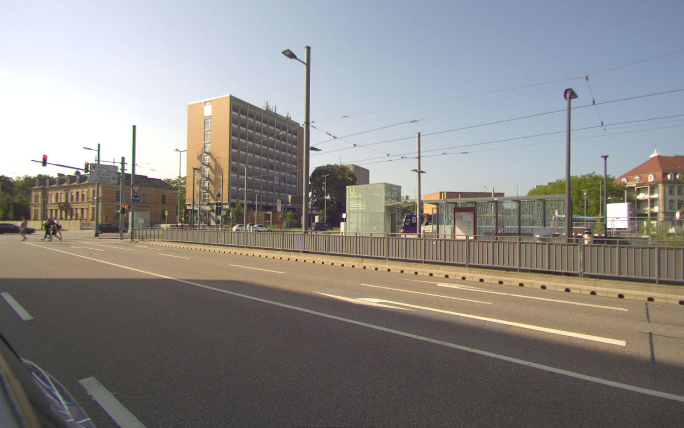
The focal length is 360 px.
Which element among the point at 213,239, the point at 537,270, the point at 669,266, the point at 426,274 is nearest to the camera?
the point at 669,266

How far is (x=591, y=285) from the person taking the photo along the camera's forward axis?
8.44 meters

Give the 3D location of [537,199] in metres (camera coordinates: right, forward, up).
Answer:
(10.77, 19.05, 0.68)

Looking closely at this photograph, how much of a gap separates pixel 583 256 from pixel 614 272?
680 mm

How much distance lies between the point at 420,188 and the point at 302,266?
13.3m

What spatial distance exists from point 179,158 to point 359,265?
60188 mm

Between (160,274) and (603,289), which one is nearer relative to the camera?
(603,289)

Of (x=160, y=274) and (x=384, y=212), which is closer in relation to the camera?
(x=160, y=274)

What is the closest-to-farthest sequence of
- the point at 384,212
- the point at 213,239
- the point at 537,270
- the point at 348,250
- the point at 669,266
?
the point at 669,266 → the point at 537,270 → the point at 348,250 → the point at 213,239 → the point at 384,212

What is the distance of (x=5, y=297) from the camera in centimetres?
691

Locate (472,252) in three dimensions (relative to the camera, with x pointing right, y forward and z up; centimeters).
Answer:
(401, 1053, -115)

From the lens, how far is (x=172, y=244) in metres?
23.3

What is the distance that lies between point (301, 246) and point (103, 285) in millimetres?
8261

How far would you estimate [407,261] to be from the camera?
39.2ft

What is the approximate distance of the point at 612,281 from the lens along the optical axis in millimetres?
8201

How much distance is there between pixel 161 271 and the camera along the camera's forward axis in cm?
1041

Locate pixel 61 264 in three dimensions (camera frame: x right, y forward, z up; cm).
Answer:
(-937, 1211, -169)

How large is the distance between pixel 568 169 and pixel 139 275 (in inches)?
455

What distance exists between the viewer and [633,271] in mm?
8094

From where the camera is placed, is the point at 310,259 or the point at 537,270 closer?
the point at 537,270

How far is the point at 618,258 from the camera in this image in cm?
832

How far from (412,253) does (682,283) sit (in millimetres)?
6478

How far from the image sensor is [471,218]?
2107 centimetres
